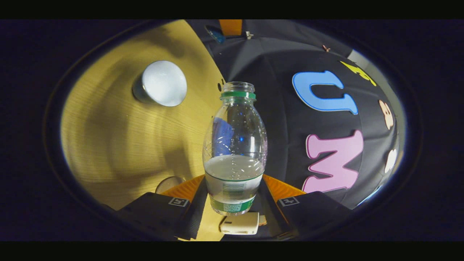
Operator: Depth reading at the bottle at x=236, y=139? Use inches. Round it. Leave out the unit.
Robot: 4
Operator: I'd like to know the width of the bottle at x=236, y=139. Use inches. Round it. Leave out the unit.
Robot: 2
